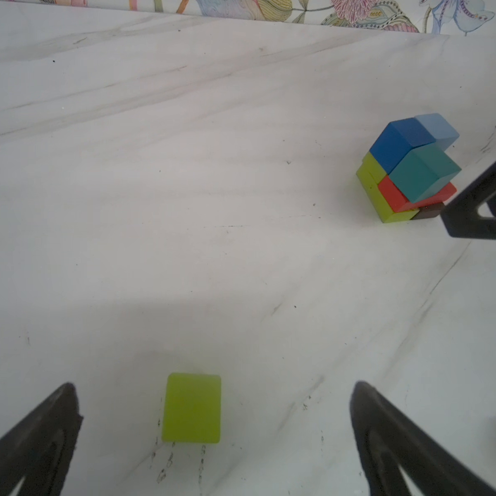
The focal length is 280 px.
Q: In the camera's view, which way would the teal block at pixel (424,171) need to slide to line up with the yellow-green block at pixel (193,397): right or left?
A: left
Q: If the teal block at pixel (424,171) were removed, would the number of items to the right of the gripper, from the camera's view, go down?
A: yes
Q: Would it be a mistake to say the teal block at pixel (424,171) is farther from the camera than the yellow-green block at pixel (193,397)?
A: no
Q: If the camera's far clipping plane were pulled steadily inward, which of the yellow-green block at pixel (193,397) or the teal block at pixel (424,171) would get clipped first?
A: the teal block
